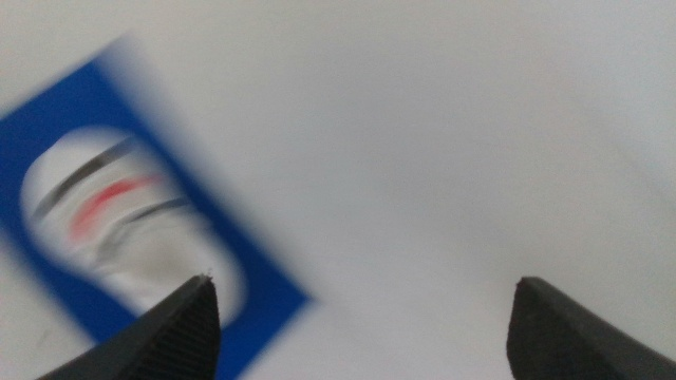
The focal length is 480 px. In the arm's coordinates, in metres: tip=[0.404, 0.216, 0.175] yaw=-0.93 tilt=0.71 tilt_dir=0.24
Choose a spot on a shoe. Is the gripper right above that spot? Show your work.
Shoe: at (111, 215)
Going straight down, the gripper lands at: (252, 332)
Error right in the picture ≈ -0.082 m
Error up in the picture ≈ 0.060 m
Picture right, in the arm's axes = (cos(yaw), sin(yaw)) = (cos(-0.93), sin(-0.93)) = (0.598, -0.802)
Picture up, in the arm's axes = (-sin(yaw), cos(yaw)) = (0.802, 0.598)
Move = error right × picture right + error up × picture up = -0.082 × (0.598, -0.802) + 0.060 × (0.802, 0.598) = (-0.001, 0.102) m
Goal = tip + move = (0.404, 0.216) + (-0.001, 0.102) = (0.403, 0.318) m
Distance to move = √((-0.001)² + 0.102²) = 0.102 m
Lined up (within 0.02 m)? 0.102 ≥ 0.02, so no
